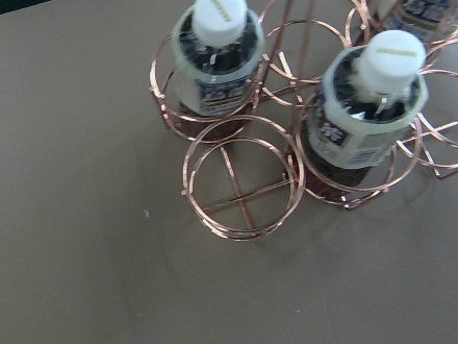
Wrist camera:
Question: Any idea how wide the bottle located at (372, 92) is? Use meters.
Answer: 0.058 meters.

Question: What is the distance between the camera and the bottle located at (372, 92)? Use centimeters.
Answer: 28.0 centimeters.

